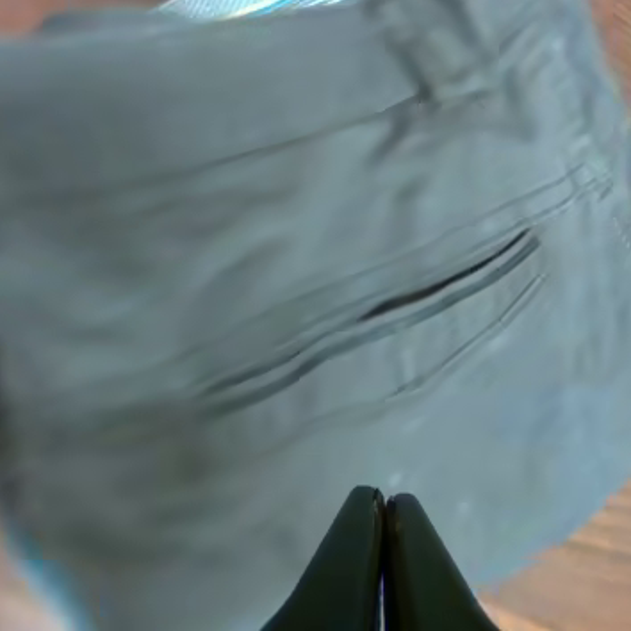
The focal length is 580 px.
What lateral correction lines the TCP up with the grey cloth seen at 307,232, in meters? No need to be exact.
Around 0.04 meters to the left.
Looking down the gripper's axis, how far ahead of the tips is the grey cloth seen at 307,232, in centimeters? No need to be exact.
That'd be 19 centimeters.
